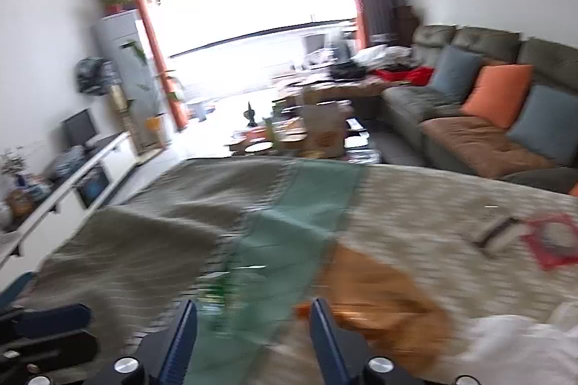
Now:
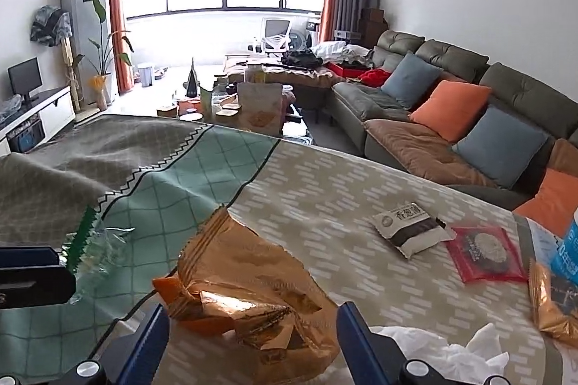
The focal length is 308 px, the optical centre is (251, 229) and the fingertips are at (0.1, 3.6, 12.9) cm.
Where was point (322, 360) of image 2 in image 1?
[436, 352]
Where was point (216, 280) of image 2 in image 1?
[345, 301]
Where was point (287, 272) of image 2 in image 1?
[400, 285]
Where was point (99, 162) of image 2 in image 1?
[205, 207]
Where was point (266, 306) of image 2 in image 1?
[393, 316]
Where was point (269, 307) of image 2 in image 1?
[396, 316]
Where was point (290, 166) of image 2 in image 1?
[381, 189]
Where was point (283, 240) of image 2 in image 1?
[392, 257]
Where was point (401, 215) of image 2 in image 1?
[482, 219]
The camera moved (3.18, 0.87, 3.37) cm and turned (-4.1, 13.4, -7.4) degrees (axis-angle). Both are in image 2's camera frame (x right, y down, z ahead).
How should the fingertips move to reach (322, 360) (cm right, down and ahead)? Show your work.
Match in image 1: (436, 352)
Lens distortion: too large to triangulate
Depth ≈ 12.3 cm
Right of the camera ≈ 3.1 cm
Down from the camera ≈ 5.7 cm
Offset = (right, down, depth) - fingertips = (3.1, 5.7, 12.3) - (0.1, 3.6, 12.9) = (3.0, 2.1, -0.6) cm
Is that point where the fingertips would close? no
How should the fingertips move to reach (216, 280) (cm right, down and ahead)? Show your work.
Match in image 1: (345, 301)
Lens distortion: too large to triangulate
Depth ≈ 14.3 cm
Right of the camera = (x - centre x) · depth / focal length = (216 - 251) · 14.3 / 308 = -1.6 cm
Down from the camera = (y - centre y) · depth / focal length = (280 - 229) · 14.3 / 308 = 2.4 cm
Offset = (right, down, depth) - fingertips = (-1.6, 2.4, 14.3) - (0.1, 3.6, 12.9) = (-1.7, -1.2, 1.4) cm
Is that point where the fingertips would close? no
